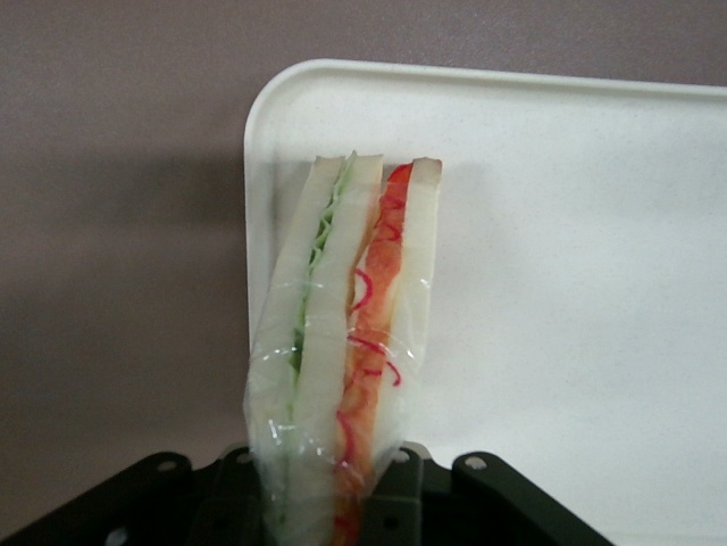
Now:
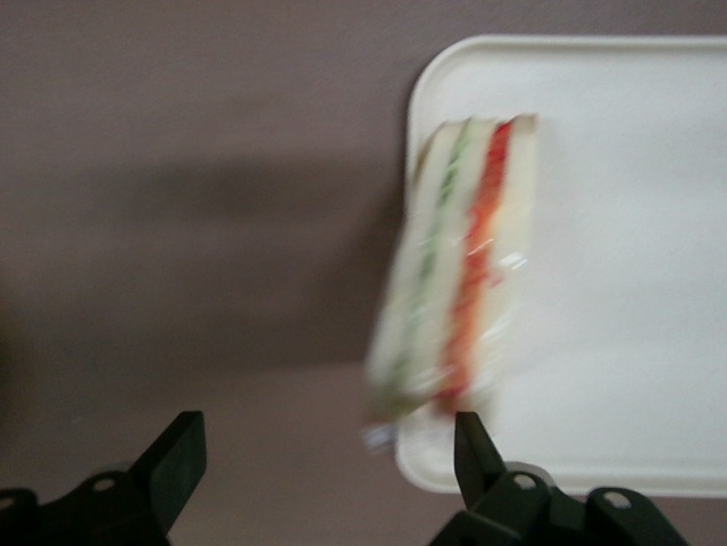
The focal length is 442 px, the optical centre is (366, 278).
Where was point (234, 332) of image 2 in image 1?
[66, 381]
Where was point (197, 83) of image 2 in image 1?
out of view
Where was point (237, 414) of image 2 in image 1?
[77, 472]
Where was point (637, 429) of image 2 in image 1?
hidden
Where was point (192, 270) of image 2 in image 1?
[10, 309]
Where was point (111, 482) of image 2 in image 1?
on the gripper
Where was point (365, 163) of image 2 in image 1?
[205, 196]
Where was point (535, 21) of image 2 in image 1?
[394, 45]
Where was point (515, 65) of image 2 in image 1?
[372, 94]
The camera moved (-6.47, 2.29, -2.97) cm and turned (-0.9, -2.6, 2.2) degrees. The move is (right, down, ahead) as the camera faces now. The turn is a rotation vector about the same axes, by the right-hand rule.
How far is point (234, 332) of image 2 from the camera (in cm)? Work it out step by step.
In image 1: (66, 381)
Lens distortion: small
With the camera's turn undone = (66, 381) rotated by (0.9, 2.6, -2.2) degrees = (99, 382)
Shift in x = 99 - 234 = -135 px
Pixels from centre = 99 - 366 = -267 px
Depth = (focal length * move right - pixels from centre * move ahead) / shift = (442 * (-6.47) - (-267) * (-2.97)) / (-135) = (-2859.74 - 792.99) / (-135) = -3652.73 / (-135) = 27.1 cm
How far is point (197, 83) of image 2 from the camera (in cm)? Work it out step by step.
In image 1: out of view, so can't triangulate
Depth by eye ~ 22.0 cm
